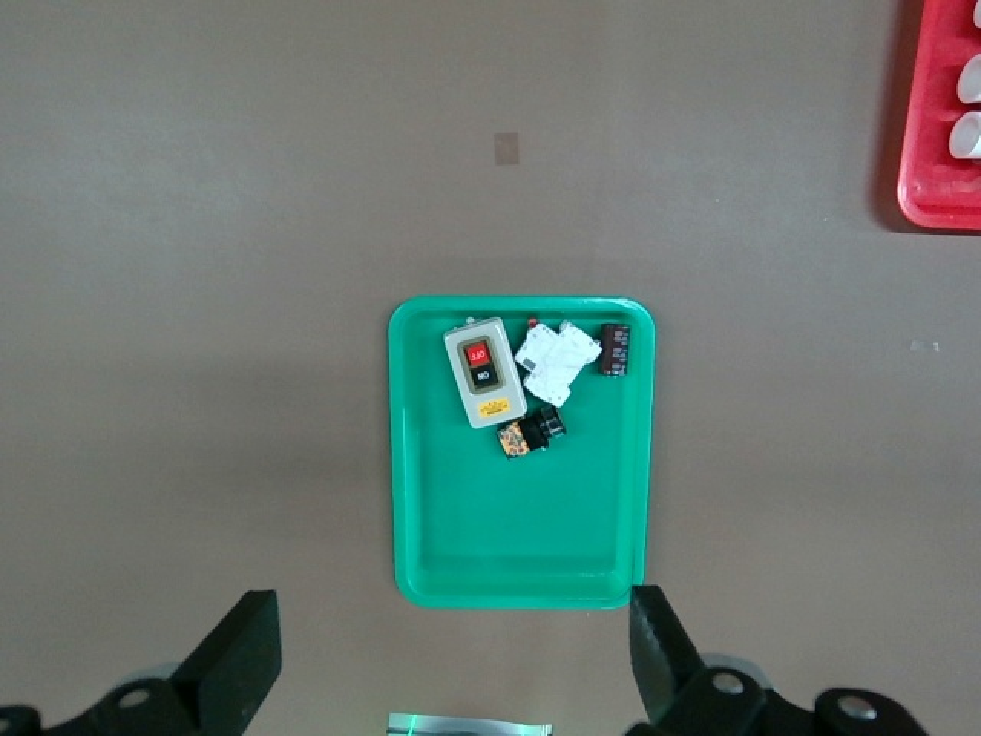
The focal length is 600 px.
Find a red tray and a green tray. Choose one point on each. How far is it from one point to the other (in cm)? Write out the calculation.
Red tray: pixel (938, 190), depth ≈ 58.5 cm
Green tray: pixel (540, 529), depth ≈ 65.0 cm
Gap across the image ≈ 52.7 cm
Depth gap = 65.0 - 58.5 = 6.5 cm
Straight-line distance = sqrt(gap across the image^2 + depth gap^2) = sqrt(52.7^2 + 6.5^2) = 53.1 cm
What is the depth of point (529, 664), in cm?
68.2
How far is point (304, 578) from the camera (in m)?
0.666
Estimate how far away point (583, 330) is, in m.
0.600
